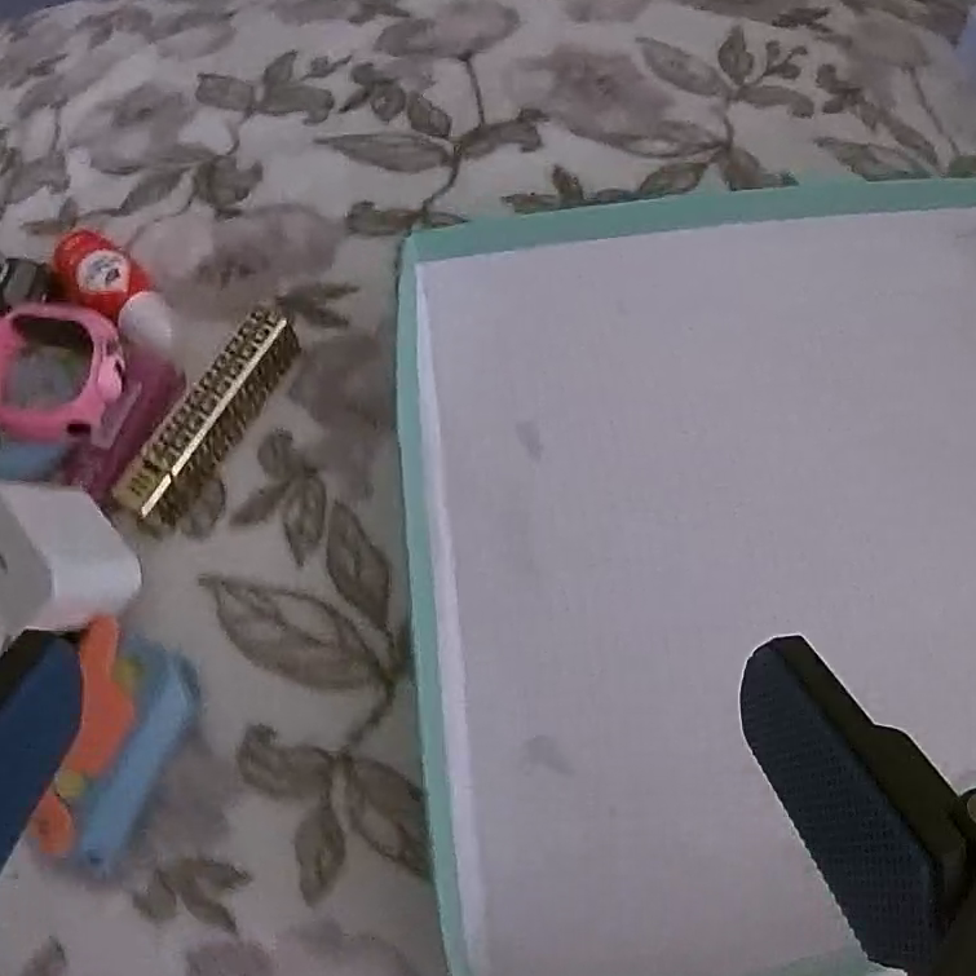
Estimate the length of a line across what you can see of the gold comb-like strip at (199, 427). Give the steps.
Real span ~ 8.1 cm
Edges: (132, 516), (286, 314)
Span in the image = sqrt((286 - 132)**2 + (516 - 314)**2) = 254 px
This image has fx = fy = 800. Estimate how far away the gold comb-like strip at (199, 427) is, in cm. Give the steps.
Depth = focal length * real span / span in the image = 800 * 8.1 / 254 = 25.5 cm
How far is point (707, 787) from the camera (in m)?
0.18
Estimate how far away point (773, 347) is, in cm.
23.7
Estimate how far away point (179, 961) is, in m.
0.17
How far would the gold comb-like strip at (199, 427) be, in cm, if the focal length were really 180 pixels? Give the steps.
Depth = focal length * real span / span in the image = 180 * 8.1 / 254 = 5.7 cm
